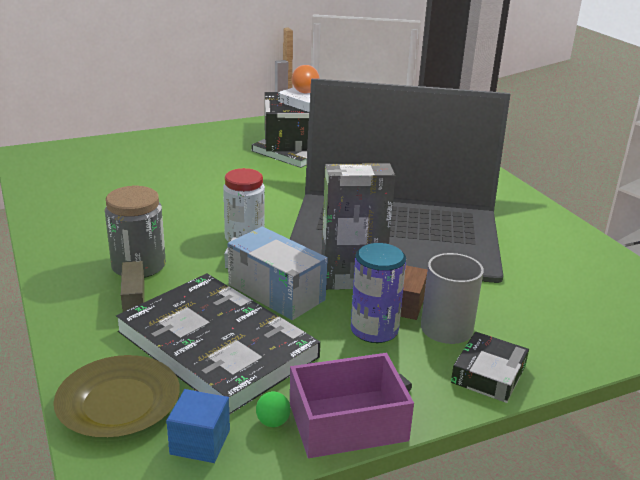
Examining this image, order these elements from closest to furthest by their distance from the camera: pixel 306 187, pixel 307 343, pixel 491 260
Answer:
pixel 307 343, pixel 491 260, pixel 306 187

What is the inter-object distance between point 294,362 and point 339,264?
204mm

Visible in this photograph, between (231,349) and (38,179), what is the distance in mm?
677

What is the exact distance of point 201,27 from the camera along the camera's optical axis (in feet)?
11.530

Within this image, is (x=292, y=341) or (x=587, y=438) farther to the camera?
(x=587, y=438)

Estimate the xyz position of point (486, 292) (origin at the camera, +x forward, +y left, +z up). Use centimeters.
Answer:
(112.8, -25.0, -7.9)

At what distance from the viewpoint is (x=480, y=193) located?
52.40 inches

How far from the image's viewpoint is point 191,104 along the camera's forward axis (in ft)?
11.972

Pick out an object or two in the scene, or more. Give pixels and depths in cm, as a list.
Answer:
- bin (345, 394): 91.0 cm
- block (413, 292): 103.9 cm

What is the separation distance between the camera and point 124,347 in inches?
38.69

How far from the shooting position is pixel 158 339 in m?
0.957

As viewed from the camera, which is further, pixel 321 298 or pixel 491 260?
pixel 491 260

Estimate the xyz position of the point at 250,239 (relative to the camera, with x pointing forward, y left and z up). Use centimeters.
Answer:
(109.5, 10.1, 0.1)

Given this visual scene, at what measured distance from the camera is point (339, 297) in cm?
110.3

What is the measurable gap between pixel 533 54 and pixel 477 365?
15.782 ft

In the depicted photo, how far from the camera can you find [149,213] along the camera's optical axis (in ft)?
3.563

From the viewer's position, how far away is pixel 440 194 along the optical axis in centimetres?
134.0

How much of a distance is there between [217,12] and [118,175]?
2.301 m
